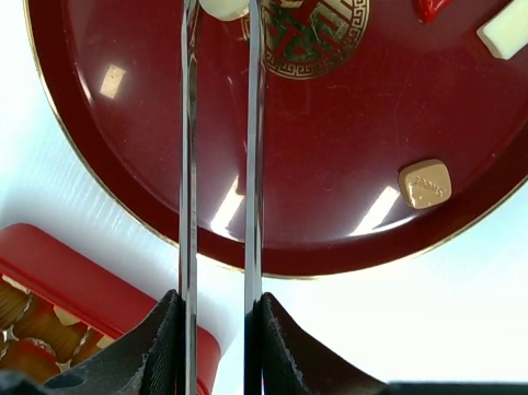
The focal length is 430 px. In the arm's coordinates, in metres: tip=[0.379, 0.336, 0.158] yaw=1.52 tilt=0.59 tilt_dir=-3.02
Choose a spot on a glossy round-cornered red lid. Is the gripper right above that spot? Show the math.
Glossy round-cornered red lid: pixel (378, 92)
Where the gripper would land: (249, 213)
Gap right in the image ≈ 0.073 m
Gap up in the image ≈ 0.074 m
Image right, in the arm's axes = (cos(yaw), sin(yaw)) = (cos(1.52), sin(1.52)) = (0.051, 0.999)
Image up, in the arm's axes = (-sin(yaw), cos(yaw)) = (-0.999, 0.051)
Move = gap right × image right + gap up × image up = 0.073 × (0.051, 0.999) + 0.074 × (-0.999, 0.051) = (-0.070, 0.077) m
Goal = tip + move = (0.379, 0.336) + (-0.070, 0.077) = (0.309, 0.413) m
Length of the move = √((-0.070)² + 0.077²) = 0.104 m
Lined up (within 0.02 m)? 0.104 ≥ 0.02, so no
